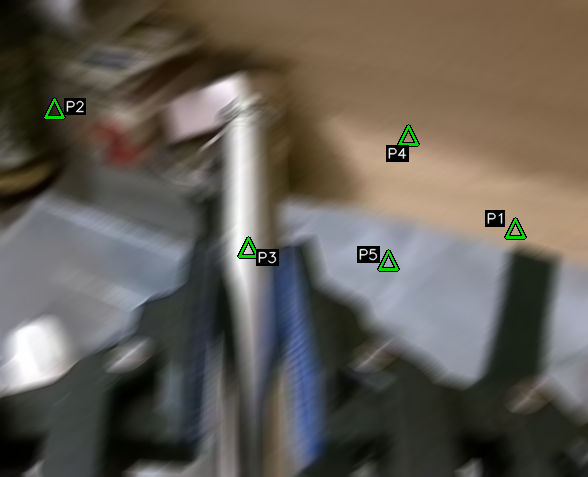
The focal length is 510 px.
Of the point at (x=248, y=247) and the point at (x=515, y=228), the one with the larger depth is the point at (x=515, y=228).
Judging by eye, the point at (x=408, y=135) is 413mm from the camera.
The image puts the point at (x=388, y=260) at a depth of 377mm.
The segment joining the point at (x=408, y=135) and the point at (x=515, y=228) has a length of 130mm.
